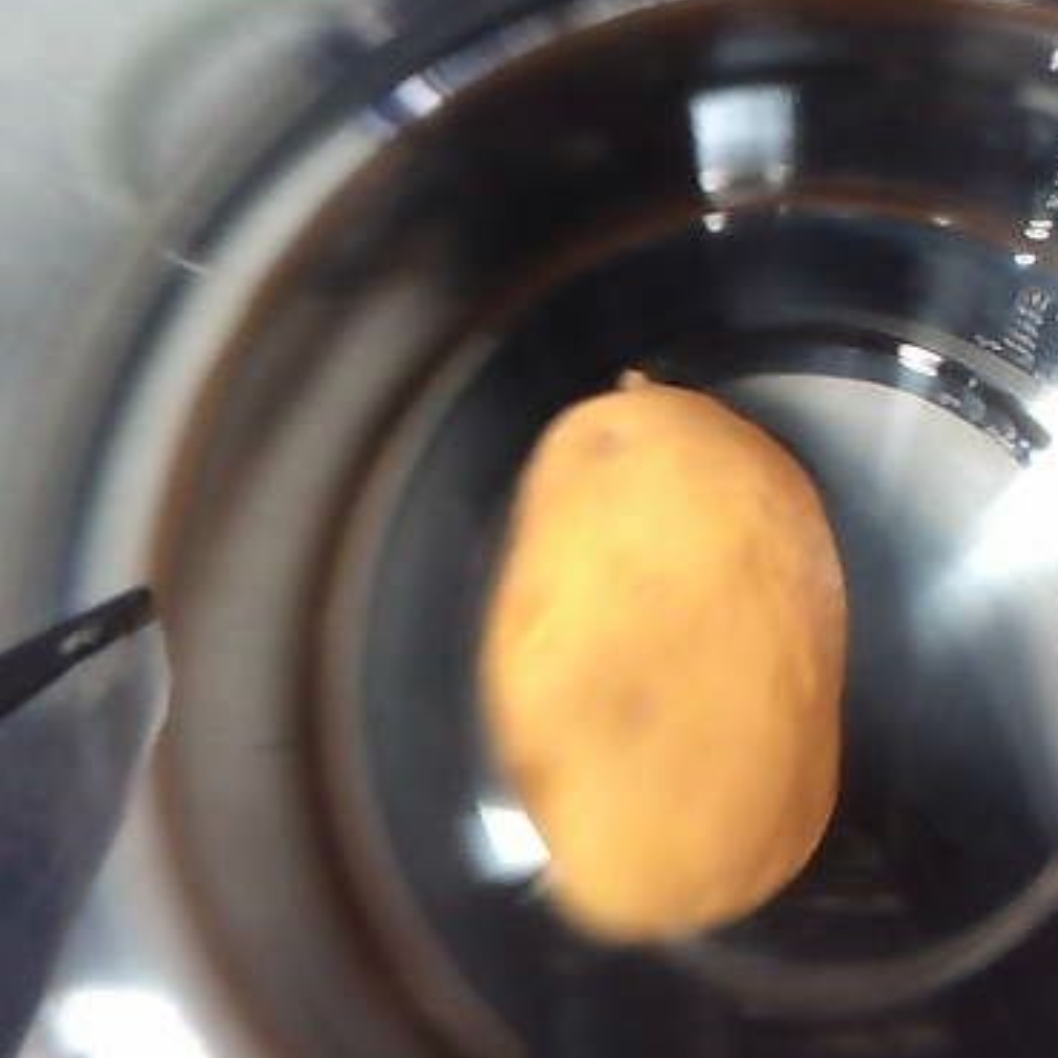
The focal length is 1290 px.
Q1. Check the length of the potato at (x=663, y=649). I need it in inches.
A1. 3.5 inches.

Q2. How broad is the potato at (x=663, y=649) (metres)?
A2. 0.057 metres.

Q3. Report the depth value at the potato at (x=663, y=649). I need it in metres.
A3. 0.193 metres.

